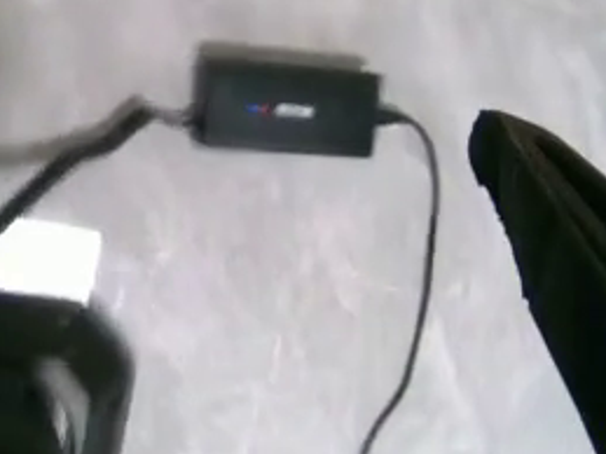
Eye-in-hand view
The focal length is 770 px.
distance from the point at (370, 12) to the point at (127, 92) (centimetres) = 28.9
sensor-to-point at (183, 76) distance (centimetres) = 80.0
the point at (473, 94) z distance from camera (centimetres) = 96.1
measured depth of the point at (370, 12) (centimetres) = 87.2
the point at (127, 92) distance to camera (centimetres) = 78.0
